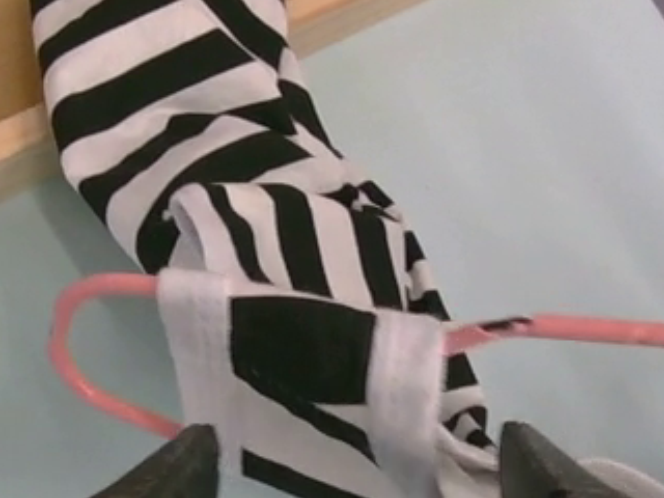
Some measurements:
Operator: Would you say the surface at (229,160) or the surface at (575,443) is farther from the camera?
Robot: surface at (575,443)
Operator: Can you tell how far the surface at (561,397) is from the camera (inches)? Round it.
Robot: 20
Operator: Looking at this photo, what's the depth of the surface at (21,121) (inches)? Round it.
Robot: 15
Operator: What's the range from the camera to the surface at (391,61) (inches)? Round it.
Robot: 22
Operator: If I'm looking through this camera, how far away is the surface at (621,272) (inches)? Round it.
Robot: 22
